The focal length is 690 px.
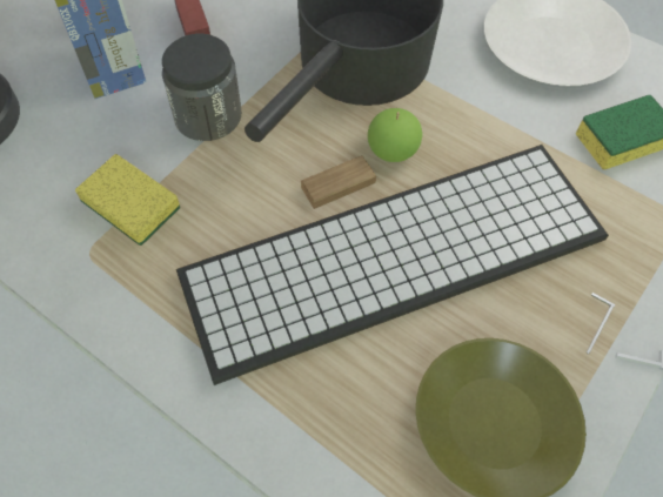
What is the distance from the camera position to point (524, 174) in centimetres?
77.1

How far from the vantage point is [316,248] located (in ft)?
2.364

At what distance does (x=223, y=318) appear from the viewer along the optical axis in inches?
26.75

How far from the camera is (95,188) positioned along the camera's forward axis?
0.745m

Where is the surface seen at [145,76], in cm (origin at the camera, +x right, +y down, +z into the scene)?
(-23.8, -21.9, 85.9)

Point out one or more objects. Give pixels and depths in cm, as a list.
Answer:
- block (337,181): 76.3 cm
- keyboard (382,261): 71.5 cm
- plate (557,34): 89.7 cm
- jar (201,87): 72.8 cm

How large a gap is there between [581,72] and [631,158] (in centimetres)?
13.5

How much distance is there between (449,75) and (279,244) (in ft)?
1.070

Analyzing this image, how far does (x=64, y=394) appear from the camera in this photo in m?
1.400

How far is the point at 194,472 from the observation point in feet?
4.370

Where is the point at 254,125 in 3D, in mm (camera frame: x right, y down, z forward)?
(-75, -120, 662)

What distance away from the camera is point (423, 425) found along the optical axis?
0.629 metres

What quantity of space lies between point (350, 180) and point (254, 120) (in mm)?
146

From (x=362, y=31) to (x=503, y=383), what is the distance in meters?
0.486

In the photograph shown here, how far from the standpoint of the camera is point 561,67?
869 mm
